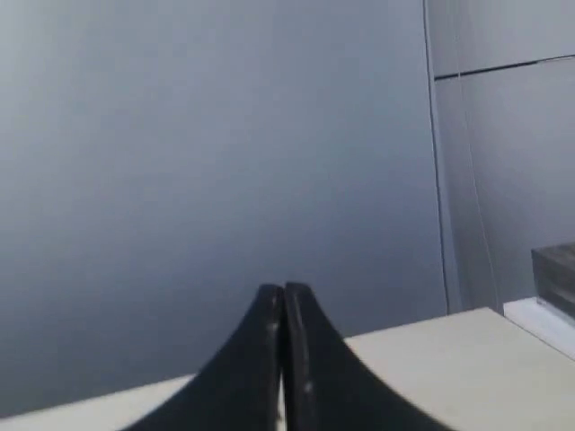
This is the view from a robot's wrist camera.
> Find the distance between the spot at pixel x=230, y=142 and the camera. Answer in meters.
The camera is 0.778 meters from the spot at pixel x=230, y=142.
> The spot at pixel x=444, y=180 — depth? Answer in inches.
I'd say 34.8 inches.
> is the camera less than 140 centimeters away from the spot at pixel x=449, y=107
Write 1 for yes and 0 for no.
1
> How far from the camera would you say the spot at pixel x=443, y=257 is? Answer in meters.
Close to 0.918 meters.
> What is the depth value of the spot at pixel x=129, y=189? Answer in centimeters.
The camera is 76.4 centimeters from the spot at pixel x=129, y=189.
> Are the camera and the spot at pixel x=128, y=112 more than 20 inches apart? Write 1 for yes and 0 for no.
1
